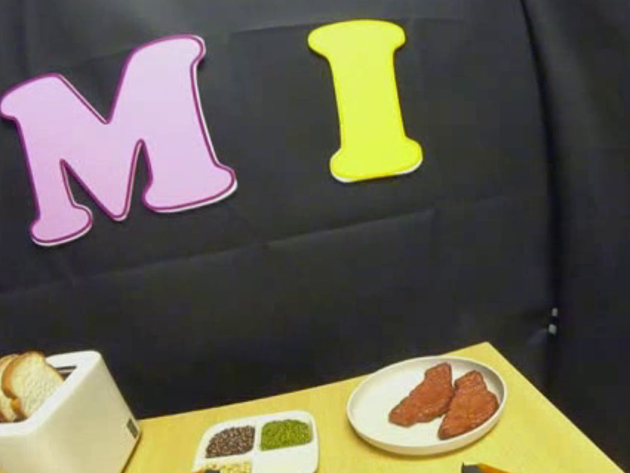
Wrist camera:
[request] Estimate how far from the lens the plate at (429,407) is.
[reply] 51.6 cm.
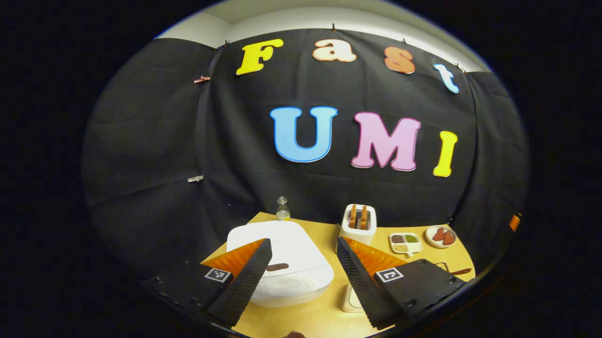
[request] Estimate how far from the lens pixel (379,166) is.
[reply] 64.2 cm.
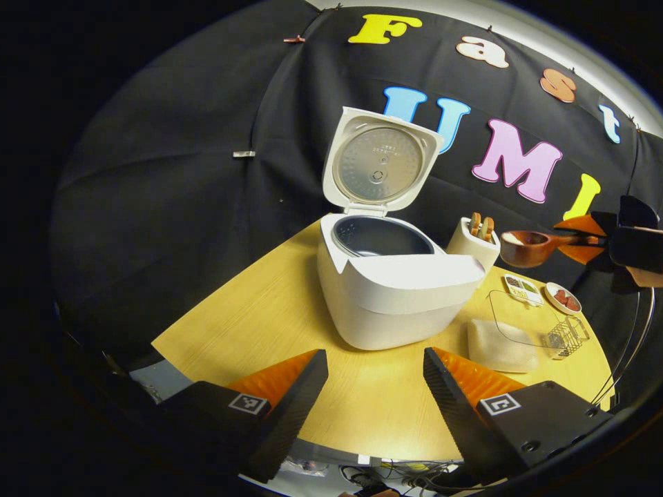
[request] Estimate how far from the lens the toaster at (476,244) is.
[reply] 47.5 cm.
